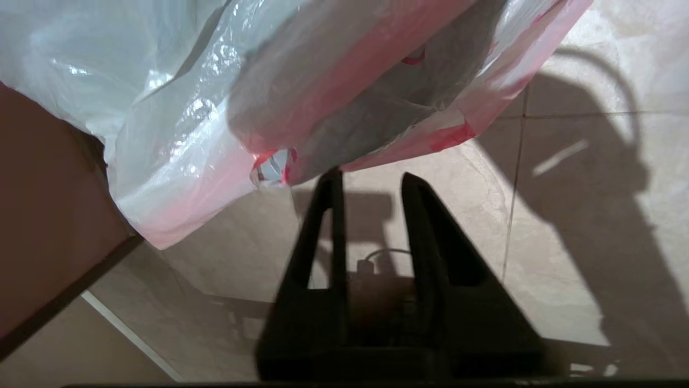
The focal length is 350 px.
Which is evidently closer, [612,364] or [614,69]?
[614,69]

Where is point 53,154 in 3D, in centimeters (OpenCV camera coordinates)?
(-41.3, -5.9, 49.8)

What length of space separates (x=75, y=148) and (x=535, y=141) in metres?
0.637

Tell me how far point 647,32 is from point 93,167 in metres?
0.724

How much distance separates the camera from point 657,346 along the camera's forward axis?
1.619 feet

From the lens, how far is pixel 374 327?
0.632 metres

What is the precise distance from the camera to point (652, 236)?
41.8 cm

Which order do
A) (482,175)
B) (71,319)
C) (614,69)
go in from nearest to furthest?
(614,69), (482,175), (71,319)

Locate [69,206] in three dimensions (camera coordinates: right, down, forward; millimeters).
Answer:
(-410, 15, 523)

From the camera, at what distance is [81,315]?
83.5 cm

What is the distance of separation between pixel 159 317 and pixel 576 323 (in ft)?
2.727

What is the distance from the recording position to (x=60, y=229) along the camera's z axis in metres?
0.513

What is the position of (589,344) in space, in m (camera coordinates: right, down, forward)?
(0.372, 0.225, 0.525)

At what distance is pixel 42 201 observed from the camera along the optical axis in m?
0.489

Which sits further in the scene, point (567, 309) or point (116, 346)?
point (116, 346)

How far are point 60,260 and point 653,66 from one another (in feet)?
2.520

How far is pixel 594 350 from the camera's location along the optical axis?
0.528 metres

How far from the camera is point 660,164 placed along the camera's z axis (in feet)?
1.230

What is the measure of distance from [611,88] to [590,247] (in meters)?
0.204

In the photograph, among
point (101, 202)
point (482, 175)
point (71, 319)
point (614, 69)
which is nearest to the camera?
point (614, 69)

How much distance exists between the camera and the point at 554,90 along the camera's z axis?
36.6 centimetres

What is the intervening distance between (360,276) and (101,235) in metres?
0.430
